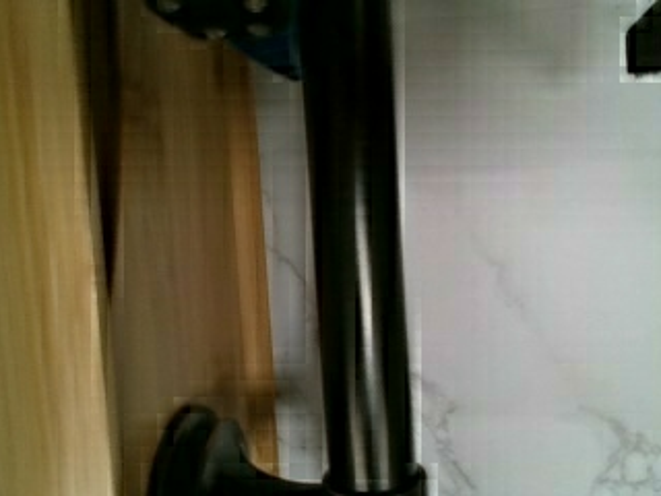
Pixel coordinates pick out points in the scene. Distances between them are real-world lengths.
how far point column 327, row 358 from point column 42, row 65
8.4 centimetres
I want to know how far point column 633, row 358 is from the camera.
22.4 centimetres
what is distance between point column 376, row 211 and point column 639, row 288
12.8 centimetres
